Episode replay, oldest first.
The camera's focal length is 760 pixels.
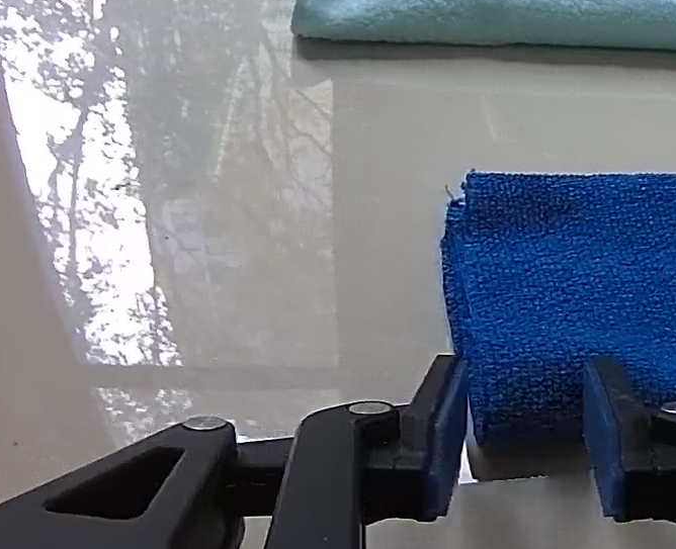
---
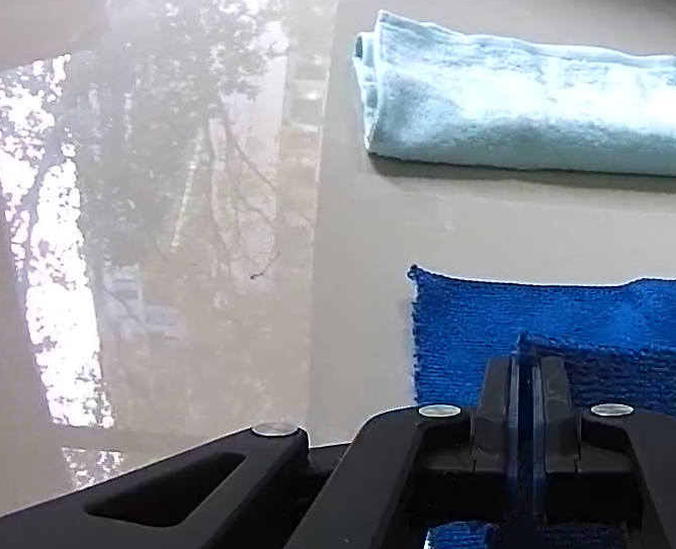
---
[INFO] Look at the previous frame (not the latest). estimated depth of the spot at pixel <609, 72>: 300 mm.
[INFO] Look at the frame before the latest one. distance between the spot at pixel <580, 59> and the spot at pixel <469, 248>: 150 mm.
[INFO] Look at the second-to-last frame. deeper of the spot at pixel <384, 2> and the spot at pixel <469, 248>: The spot at pixel <384, 2>.
